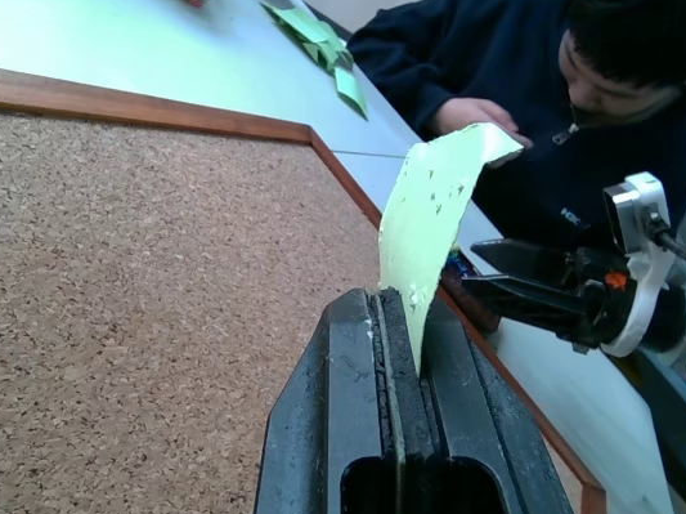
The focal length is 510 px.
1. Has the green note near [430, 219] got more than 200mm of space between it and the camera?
No.
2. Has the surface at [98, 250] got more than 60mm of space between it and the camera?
Yes.
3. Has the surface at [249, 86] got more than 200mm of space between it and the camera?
Yes.
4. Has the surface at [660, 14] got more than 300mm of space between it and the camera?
Yes.
